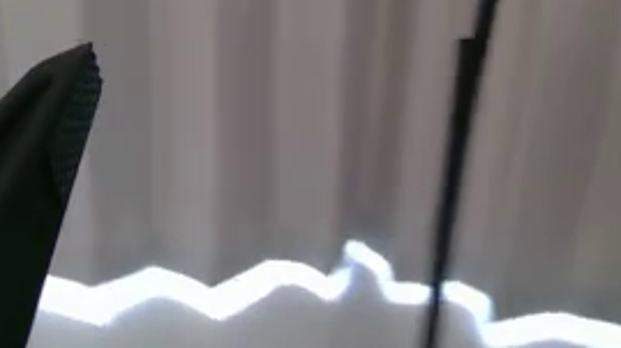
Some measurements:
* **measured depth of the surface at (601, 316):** 4.8 feet
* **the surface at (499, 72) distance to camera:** 4.4 feet
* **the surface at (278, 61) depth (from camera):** 4.6 feet
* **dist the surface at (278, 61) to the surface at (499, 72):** 1.3 feet
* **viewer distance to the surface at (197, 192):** 5.2 feet
